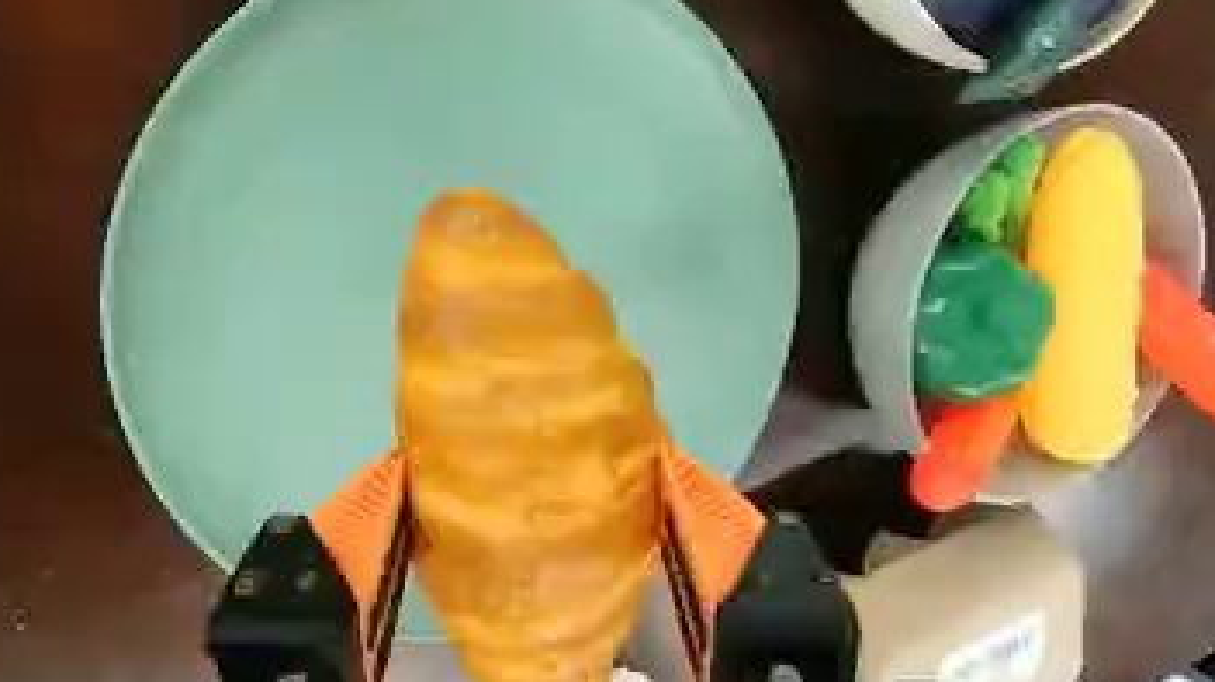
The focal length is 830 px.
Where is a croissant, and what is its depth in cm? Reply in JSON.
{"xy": [527, 427], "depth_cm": 17.0}
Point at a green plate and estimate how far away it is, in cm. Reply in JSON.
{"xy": [444, 57], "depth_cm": 27.5}
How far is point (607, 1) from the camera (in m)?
0.282
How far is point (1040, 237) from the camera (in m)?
0.317
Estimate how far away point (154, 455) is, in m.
0.263
